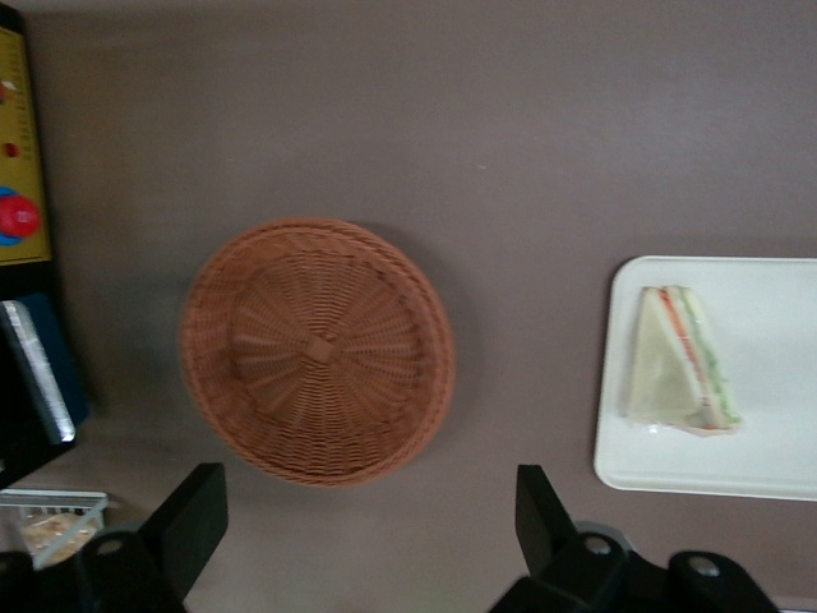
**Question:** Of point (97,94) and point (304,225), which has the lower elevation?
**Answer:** point (97,94)

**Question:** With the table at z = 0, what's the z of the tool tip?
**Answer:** 38.0 cm

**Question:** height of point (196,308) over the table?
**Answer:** 4.7 cm

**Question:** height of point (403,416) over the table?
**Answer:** 2.4 cm

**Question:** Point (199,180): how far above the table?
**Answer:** 0.0 cm

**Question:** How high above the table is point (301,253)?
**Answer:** 1.6 cm

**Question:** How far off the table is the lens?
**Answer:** 52.5 cm

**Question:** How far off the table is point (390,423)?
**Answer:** 2.0 cm

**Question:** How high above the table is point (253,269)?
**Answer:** 1.7 cm

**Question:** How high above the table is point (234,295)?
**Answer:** 1.6 cm

